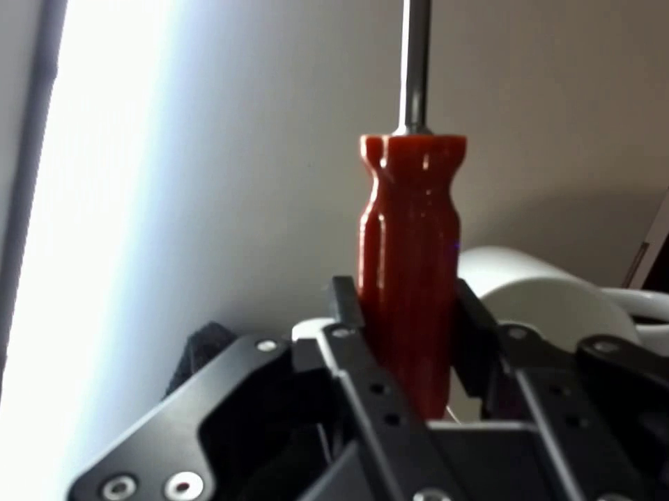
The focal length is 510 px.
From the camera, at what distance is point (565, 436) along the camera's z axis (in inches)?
3.34

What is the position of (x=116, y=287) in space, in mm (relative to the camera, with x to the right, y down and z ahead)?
(-155, 26, 356)

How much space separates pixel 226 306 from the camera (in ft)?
1.162

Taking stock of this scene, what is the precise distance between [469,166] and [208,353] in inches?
8.07

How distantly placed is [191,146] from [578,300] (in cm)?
24.4

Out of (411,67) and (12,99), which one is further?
(12,99)

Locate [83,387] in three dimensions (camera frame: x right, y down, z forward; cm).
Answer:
(-18.8, 10.3, 37.4)

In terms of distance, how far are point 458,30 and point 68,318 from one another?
327 mm

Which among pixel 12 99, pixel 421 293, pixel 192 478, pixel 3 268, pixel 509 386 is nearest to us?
pixel 192 478

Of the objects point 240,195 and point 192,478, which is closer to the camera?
point 192,478

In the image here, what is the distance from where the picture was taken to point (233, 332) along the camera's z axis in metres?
0.357

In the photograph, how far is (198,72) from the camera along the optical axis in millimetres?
323

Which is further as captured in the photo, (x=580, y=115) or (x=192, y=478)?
(x=580, y=115)

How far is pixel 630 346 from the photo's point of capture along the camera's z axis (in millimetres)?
122

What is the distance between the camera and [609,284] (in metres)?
0.337

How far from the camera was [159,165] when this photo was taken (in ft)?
1.106

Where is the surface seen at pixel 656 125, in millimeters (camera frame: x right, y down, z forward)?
(191, -75, 315)

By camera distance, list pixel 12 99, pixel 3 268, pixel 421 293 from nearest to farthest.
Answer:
pixel 421 293, pixel 12 99, pixel 3 268

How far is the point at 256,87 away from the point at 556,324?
0.726ft

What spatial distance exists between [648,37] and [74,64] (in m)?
0.350

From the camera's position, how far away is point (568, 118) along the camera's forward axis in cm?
31.6

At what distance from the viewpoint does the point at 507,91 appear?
1.034ft

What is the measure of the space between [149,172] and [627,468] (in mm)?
322
